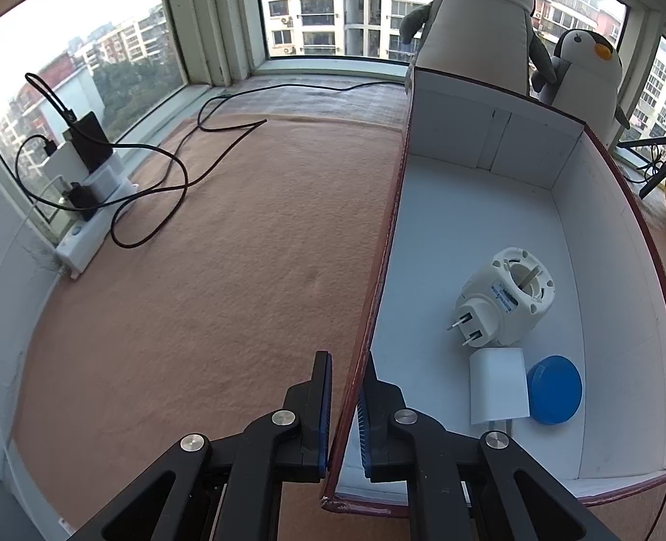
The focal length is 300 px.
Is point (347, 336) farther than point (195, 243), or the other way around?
point (195, 243)

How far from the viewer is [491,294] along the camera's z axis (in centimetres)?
15.9

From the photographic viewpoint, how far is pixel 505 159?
0.265m

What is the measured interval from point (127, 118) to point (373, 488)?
542mm

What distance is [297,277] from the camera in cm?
22.2

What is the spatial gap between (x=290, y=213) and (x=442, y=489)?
9.48 inches

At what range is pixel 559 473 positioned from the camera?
12.5 centimetres

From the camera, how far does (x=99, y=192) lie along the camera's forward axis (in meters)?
0.244

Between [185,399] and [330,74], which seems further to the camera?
[330,74]

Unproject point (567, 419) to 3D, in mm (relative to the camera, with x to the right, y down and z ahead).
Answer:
(159, 100, 135)

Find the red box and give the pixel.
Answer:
(626,262)

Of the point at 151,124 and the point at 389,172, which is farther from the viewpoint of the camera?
the point at 151,124

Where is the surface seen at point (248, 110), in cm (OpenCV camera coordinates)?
(-12.6, -24.0, 38.5)

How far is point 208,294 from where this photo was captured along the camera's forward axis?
0.714 ft

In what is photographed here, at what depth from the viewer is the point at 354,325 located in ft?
0.655

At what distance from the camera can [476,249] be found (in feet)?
0.747

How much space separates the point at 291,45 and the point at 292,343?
0.547m

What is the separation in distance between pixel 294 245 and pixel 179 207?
140mm
